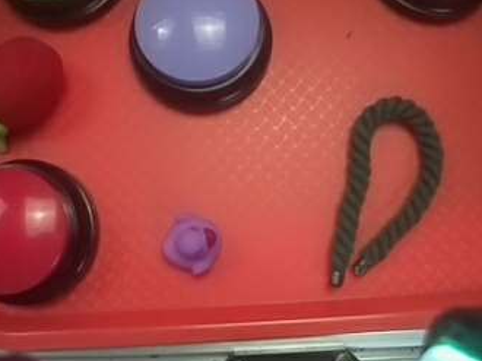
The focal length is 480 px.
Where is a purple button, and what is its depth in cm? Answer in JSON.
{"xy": [200, 34], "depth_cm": 26.2}
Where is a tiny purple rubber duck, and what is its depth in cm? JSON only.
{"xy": [192, 244], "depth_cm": 26.8}
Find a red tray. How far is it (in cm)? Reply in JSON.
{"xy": [273, 294], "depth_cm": 28.8}
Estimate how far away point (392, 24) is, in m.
0.303
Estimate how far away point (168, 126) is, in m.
0.296
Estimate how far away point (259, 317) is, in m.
0.276
